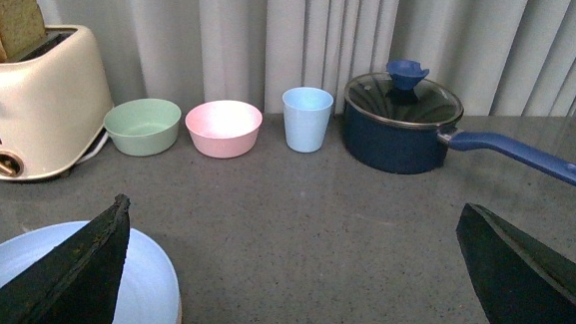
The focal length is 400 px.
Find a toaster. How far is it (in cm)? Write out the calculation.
Position in the image: (32, 110)
Edge pixels: (17, 54), (62, 174)
Apparent size = sqrt((62 - 17)**2 + (174 - 54)**2) = 128 px
True size ~ 16.9 cm
Distance = focal length * true size / apparent size = 400 * 16.9 / 128 = 52.8 cm
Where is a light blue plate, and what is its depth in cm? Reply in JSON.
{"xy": [148, 307], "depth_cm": 36.2}
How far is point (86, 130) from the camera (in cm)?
58.5
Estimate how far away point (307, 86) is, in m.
0.680
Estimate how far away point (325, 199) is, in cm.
51.9
